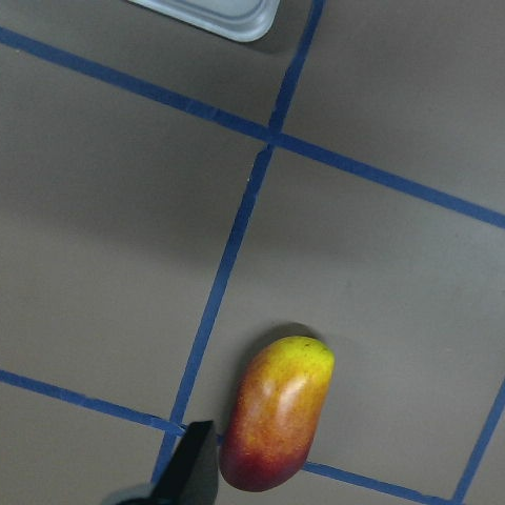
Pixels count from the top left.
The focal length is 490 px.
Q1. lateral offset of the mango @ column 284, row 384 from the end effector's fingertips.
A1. Around 1.5 in left.

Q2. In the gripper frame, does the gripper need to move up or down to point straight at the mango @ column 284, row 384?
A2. You'd move down.

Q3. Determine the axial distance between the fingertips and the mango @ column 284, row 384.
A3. Roughly 6.1 in ahead of the tips.

